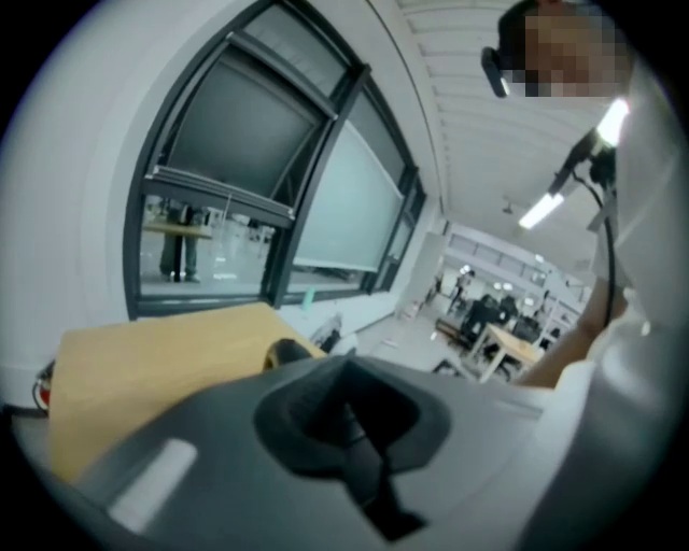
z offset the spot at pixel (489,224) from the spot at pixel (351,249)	0.9m
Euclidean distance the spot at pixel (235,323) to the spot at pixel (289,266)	0.7m
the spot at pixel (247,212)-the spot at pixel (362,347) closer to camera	The spot at pixel (247,212)
